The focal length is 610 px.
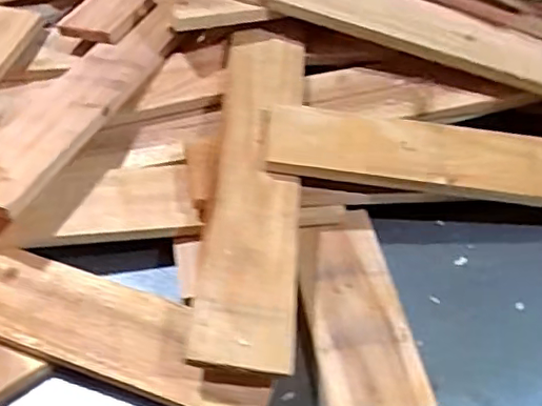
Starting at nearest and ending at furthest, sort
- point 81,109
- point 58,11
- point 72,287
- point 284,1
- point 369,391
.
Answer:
point 369,391, point 72,287, point 81,109, point 284,1, point 58,11

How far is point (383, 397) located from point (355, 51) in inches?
14.59

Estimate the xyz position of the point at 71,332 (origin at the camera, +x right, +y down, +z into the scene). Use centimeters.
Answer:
(-16.3, 10.6, 49.2)

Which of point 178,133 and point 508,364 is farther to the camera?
point 178,133

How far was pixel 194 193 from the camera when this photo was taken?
570mm

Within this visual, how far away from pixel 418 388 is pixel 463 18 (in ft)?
1.30

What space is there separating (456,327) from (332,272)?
11.5 cm

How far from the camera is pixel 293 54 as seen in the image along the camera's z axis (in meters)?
0.66

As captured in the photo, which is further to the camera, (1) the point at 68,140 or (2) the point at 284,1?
(2) the point at 284,1

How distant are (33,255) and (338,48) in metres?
0.38

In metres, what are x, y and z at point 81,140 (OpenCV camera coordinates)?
(-0.173, -0.057, 0.553)

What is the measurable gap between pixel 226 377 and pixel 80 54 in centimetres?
43.9

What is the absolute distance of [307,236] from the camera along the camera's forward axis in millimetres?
577

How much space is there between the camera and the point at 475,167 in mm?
567

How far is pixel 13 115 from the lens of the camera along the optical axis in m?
0.62

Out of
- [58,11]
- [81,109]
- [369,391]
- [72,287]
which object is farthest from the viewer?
[58,11]

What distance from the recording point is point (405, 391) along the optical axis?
47.1cm

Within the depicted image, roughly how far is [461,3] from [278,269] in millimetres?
379

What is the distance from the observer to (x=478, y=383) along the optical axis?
1.611ft

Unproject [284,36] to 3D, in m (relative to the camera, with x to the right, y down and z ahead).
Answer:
(0.015, -0.183, 0.670)

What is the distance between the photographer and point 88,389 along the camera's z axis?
0.49 meters

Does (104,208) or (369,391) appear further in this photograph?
(104,208)

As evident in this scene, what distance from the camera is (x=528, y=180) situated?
56.7 cm
